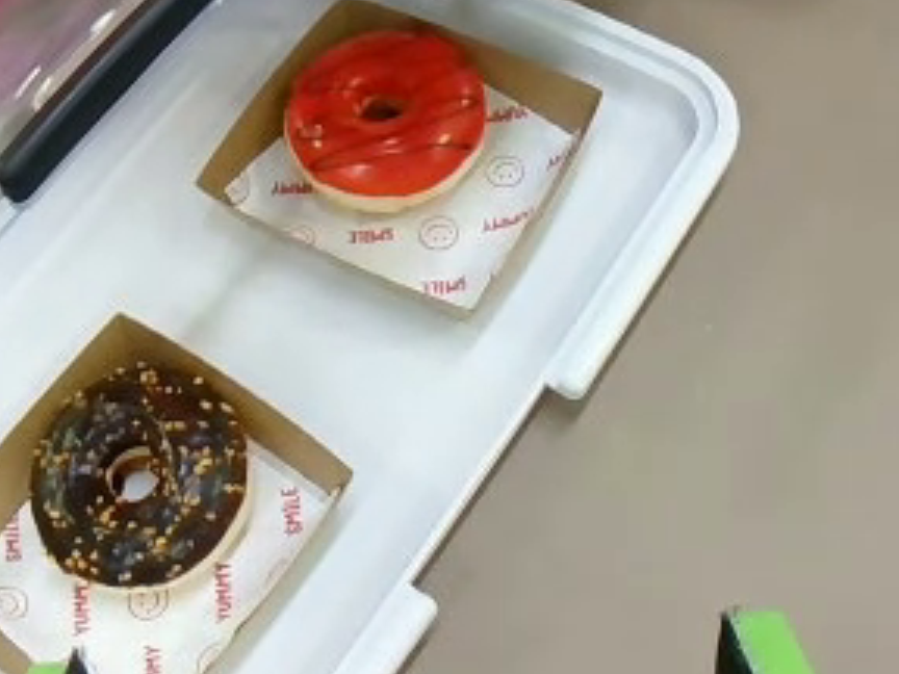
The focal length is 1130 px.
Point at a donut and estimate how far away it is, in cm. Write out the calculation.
Position in the image: (138, 469)
Edges: (140, 363), (140, 585)
Span in pixels = 585 − 363 = 222 px
Physical span ≈ 9.2 cm
Distance from the camera = focal length × physical span ÷ span in pixels = 1130 × 9.2 ÷ 222 = 46.8 cm
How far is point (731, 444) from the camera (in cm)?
45.4
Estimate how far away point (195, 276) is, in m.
0.509
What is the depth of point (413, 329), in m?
0.487
